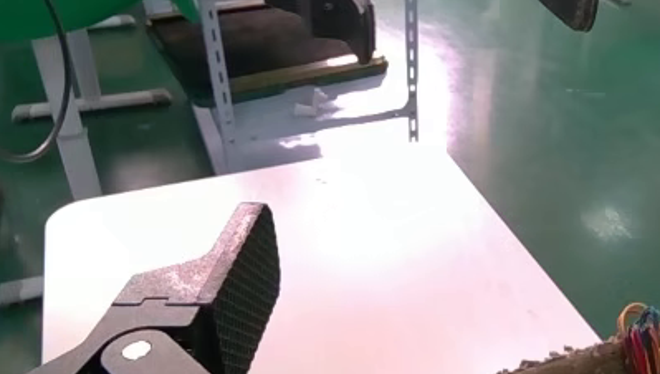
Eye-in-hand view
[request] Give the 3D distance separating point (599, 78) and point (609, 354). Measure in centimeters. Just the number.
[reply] 264.9
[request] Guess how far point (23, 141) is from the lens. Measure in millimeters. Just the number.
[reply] 2524
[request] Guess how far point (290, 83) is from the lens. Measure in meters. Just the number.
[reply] 1.889
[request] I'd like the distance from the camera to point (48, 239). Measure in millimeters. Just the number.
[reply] 1014
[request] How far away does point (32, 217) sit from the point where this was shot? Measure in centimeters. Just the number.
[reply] 217.9
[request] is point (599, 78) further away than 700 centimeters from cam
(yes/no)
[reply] No
